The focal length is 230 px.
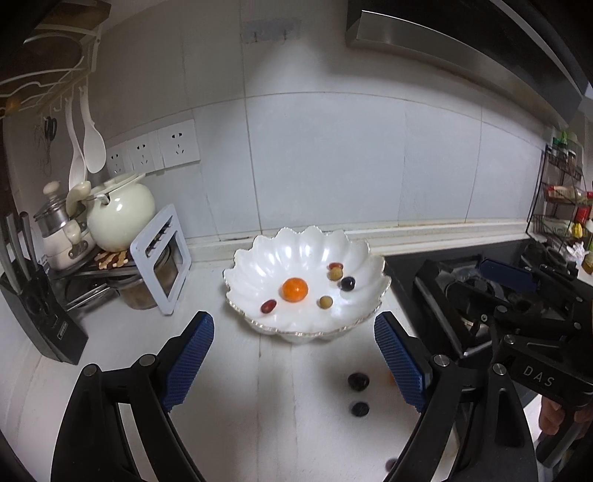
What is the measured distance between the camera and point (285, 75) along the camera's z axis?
1.105 ft

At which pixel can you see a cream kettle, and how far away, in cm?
[120, 211], 31.4 cm

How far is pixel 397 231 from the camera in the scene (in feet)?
1.747

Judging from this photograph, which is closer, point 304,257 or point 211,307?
point 211,307

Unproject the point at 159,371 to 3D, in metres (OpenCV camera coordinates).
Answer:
(-0.050, 0.044, 0.065)

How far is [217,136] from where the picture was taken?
1.299 ft

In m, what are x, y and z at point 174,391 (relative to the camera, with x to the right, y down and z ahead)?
(-0.044, 0.051, 0.064)

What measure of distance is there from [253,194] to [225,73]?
0.268 m

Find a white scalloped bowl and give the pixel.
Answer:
[285, 244]

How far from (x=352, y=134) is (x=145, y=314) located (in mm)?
570

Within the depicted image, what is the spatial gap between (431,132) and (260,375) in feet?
1.941

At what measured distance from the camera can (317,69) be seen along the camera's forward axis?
13.03 inches

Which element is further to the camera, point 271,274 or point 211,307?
point 271,274

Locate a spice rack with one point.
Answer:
(563, 192)

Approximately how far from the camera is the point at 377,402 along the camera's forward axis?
0.243 m

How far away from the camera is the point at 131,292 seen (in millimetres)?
368

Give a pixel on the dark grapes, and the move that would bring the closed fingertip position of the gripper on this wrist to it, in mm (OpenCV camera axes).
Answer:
(358, 380), offset (86, 135, 126)

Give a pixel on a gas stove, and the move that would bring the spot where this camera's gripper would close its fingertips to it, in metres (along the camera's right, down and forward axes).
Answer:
[437, 307], offset (0.259, 0.066, 0.213)

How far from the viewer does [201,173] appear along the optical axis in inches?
17.14

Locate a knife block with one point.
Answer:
(40,296)

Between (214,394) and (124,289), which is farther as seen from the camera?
(124,289)

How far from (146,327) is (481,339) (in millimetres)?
594

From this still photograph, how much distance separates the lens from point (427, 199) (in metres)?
0.500
